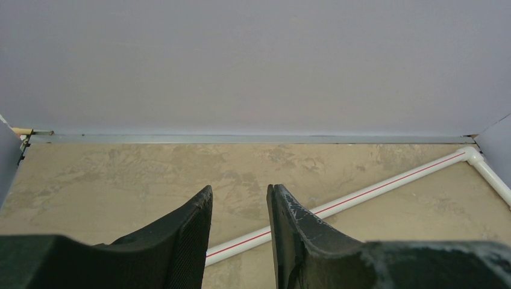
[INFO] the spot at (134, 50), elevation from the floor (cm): 20.3
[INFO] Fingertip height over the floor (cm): 34.7
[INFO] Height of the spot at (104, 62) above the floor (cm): 17.5
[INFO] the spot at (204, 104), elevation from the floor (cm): 8.5
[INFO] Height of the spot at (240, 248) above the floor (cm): 1.9
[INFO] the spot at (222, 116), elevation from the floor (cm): 5.0
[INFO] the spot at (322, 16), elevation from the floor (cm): 29.1
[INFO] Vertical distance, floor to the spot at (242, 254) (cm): 0.0
